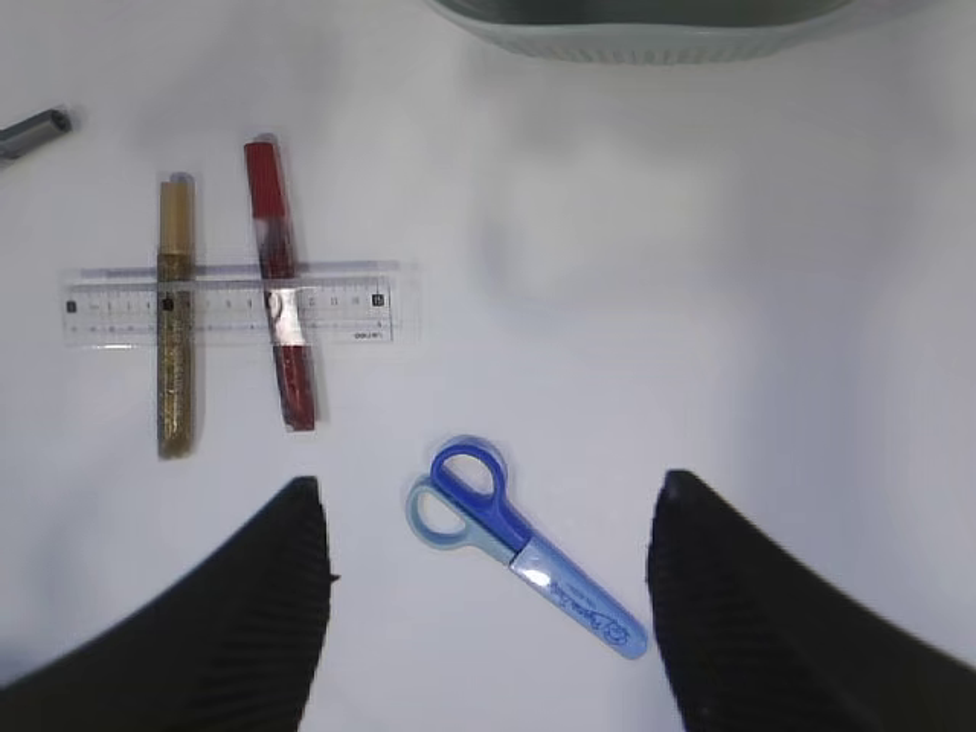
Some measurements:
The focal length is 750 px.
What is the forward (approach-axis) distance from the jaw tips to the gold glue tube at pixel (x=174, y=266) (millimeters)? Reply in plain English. Depth-wise, along the approach, the gold glue tube at pixel (x=174, y=266) lies in front of the fingers by 232 mm.
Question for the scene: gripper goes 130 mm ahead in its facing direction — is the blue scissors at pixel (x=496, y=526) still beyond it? Yes
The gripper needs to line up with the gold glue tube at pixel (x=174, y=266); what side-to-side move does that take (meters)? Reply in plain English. Measured left/right from the fingertips, the gold glue tube at pixel (x=174, y=266) sits 0.137 m to the left.
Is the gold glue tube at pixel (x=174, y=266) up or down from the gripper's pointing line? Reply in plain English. In the gripper frame, the vertical direction toward the gold glue tube at pixel (x=174, y=266) is down.
